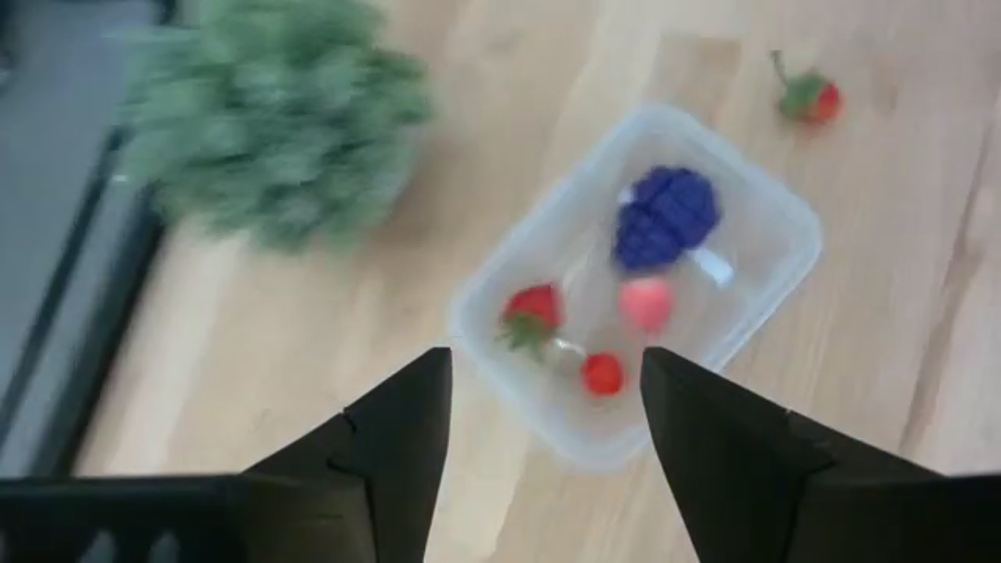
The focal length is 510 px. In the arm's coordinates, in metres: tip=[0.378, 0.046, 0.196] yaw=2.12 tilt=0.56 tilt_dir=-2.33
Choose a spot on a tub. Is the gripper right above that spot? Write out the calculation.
Tub: at (642, 282)
Where the gripper would land: (577, 379)
Error right in the picture ≈ 0.038 m
Error up in the picture ≈ 0.052 m
Picture right, in the arm's axes = (cos(yaw), sin(yaw)) = (cos(2.12), sin(2.12)) = (-0.522, 0.853)
Picture up, in the arm's axes = (-sin(yaw), cos(yaw)) = (-0.853, -0.522)
Move = error right × picture right + error up × picture up = 0.038 × (-0.522, 0.853) + 0.052 × (-0.853, -0.522) = (-0.064, 0.005) m
Target = tip + move = (0.378, 0.046) + (-0.064, 0.005) = (0.314, 0.051) m
Length of the move = √((-0.064)² + 0.005²) = 0.064 m
Lined up (within 0.02 m)? 0.064 ≥ 0.02, so no
